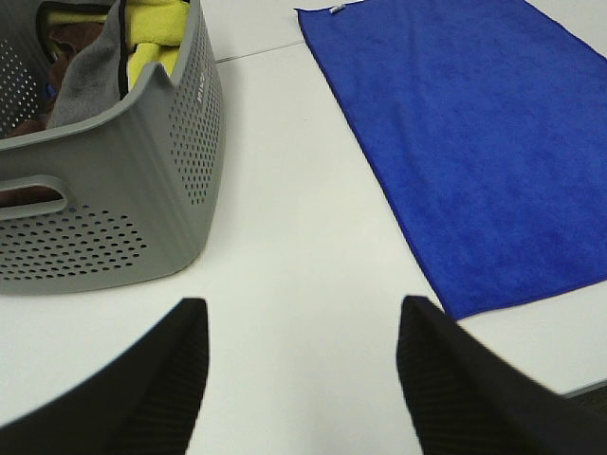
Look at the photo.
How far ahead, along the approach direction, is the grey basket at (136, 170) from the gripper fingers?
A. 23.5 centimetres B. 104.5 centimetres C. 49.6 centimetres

A. 23.5 centimetres

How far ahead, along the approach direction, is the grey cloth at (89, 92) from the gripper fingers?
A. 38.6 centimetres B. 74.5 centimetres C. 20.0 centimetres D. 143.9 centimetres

A. 38.6 centimetres

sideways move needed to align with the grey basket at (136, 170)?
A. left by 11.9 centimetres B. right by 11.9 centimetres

A. left by 11.9 centimetres

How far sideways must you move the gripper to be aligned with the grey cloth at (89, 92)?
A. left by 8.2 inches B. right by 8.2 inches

A. left by 8.2 inches

